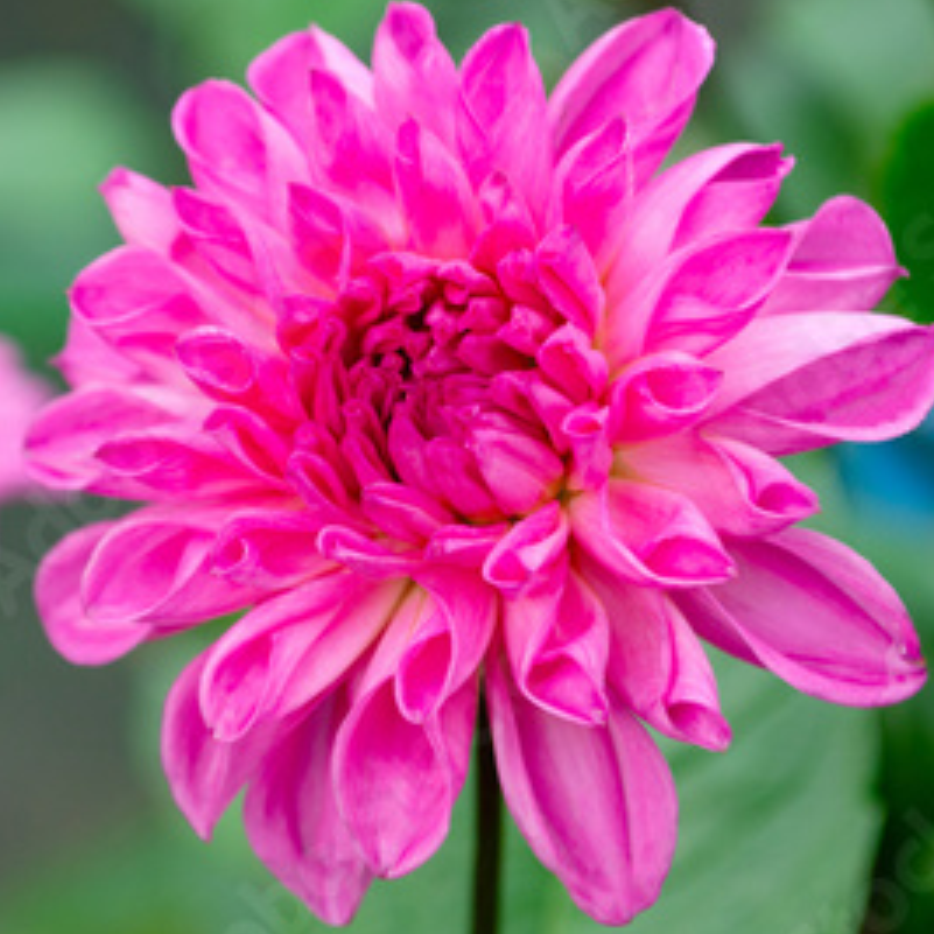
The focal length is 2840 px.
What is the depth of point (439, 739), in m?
0.334
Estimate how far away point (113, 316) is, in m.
0.364
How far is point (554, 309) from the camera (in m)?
0.351
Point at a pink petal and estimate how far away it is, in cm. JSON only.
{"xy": [813, 620], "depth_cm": 33.5}
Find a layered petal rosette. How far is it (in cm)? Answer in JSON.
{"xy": [470, 446], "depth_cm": 34.8}
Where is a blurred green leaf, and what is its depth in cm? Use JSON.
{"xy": [414, 928], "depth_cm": 42.1}
